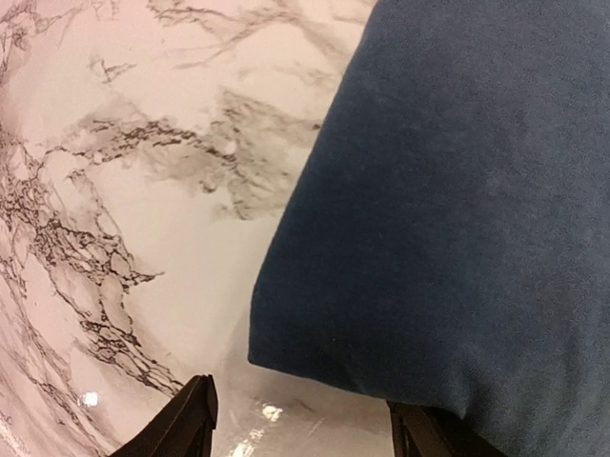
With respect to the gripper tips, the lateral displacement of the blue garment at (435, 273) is 1.4 inches to the right.
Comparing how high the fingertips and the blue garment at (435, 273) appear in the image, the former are lower.
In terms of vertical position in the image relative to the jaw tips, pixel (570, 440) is further down.
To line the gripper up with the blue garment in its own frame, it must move 1.6 inches up.
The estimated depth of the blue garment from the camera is 3.2 inches.
